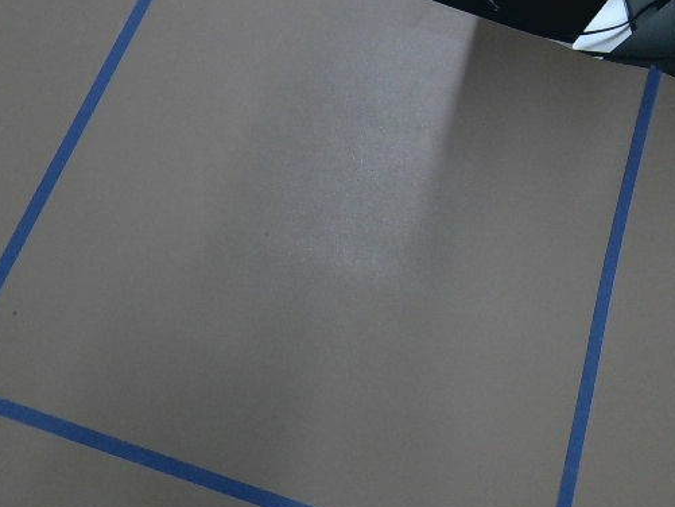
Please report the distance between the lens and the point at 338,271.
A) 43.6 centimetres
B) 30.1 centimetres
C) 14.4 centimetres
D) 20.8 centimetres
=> A
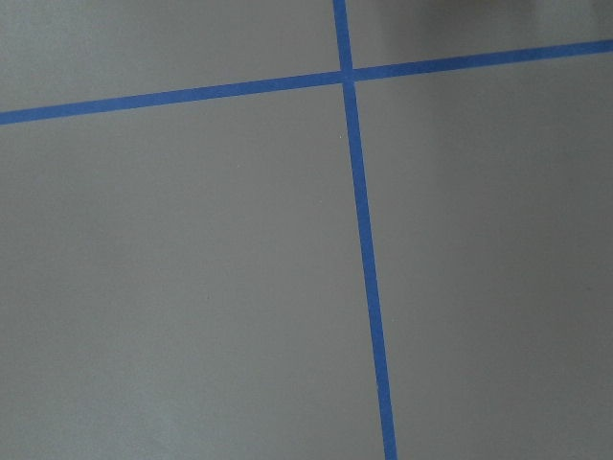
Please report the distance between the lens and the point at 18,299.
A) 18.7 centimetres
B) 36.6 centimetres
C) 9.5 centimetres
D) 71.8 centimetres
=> B
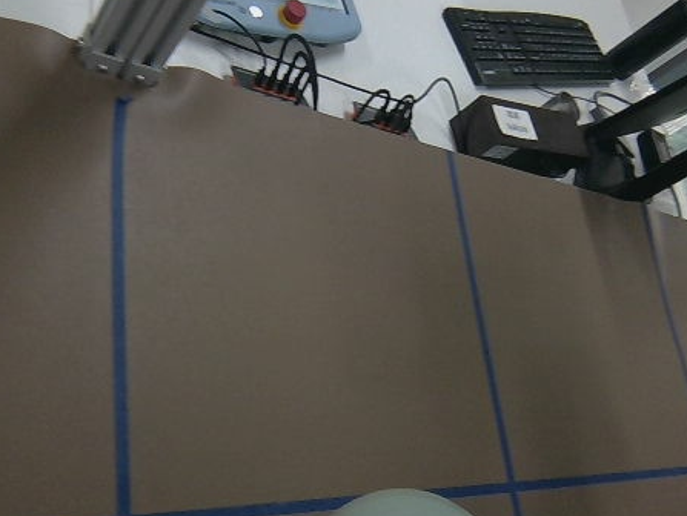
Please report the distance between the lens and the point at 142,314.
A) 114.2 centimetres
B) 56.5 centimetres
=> B
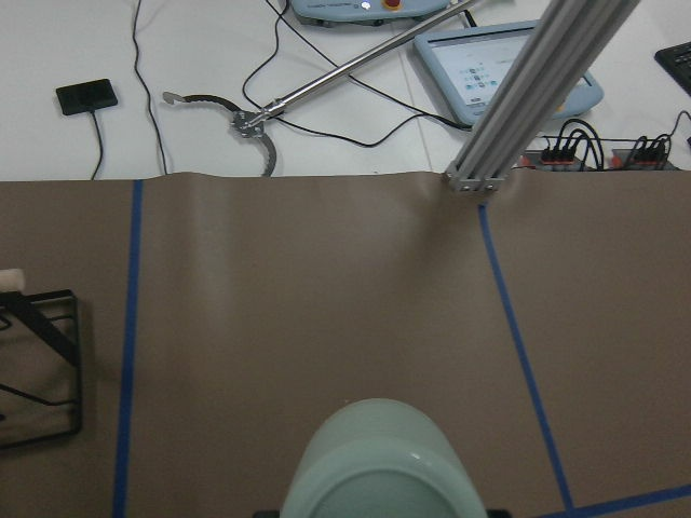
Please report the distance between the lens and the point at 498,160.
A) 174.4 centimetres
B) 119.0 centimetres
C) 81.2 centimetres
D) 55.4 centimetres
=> D
